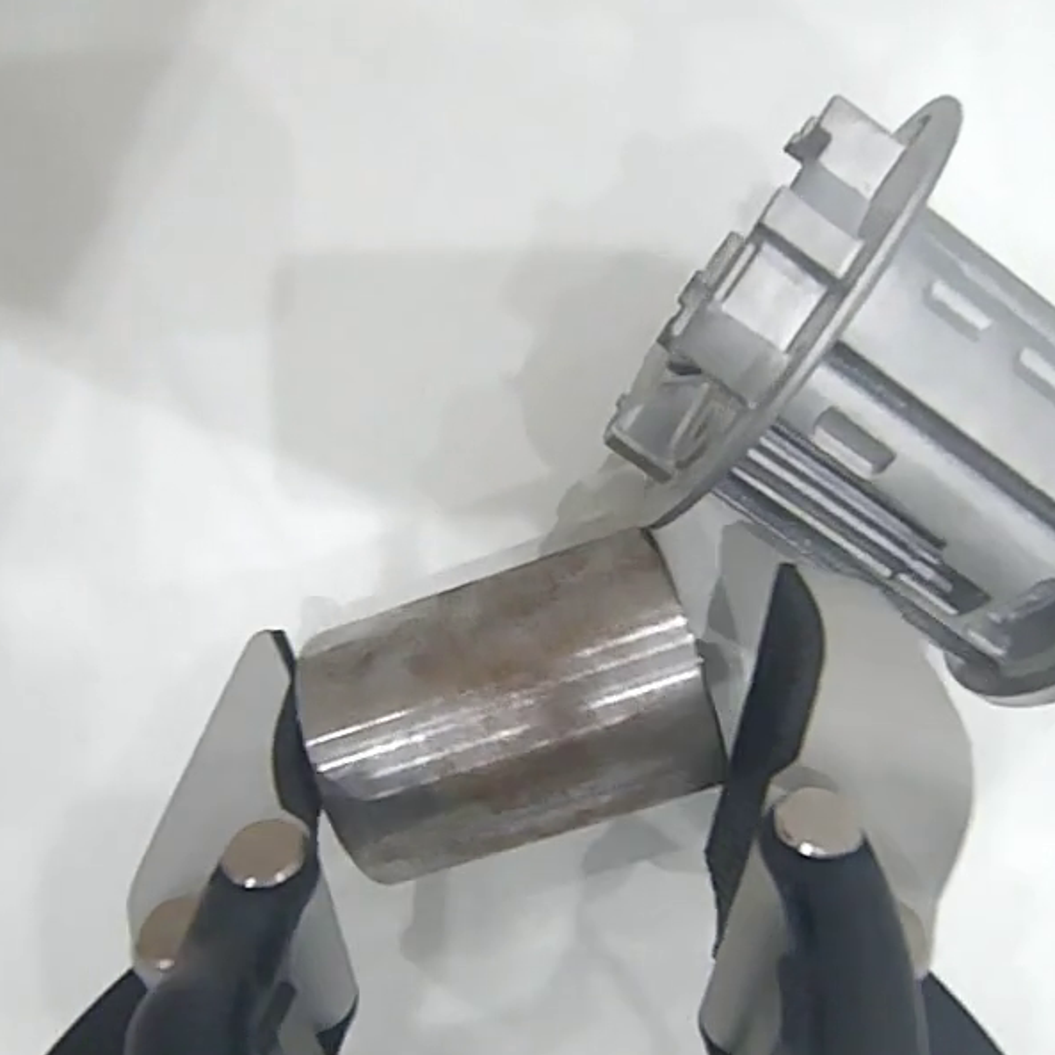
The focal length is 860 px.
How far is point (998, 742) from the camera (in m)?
0.140
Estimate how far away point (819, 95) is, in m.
0.131
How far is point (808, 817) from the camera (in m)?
0.080
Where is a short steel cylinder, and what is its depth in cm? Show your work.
Pixel: (509, 724)
Edge pixels: (313, 770), (697, 649)
Apparent size = √((697 - 313)² + (770 - 649)²) = 403 px
Real size ≈ 4.7 cm
Distance from the camera = focal length × real size / apparent size = 860 × 4.7 / 403 = 10.0 cm
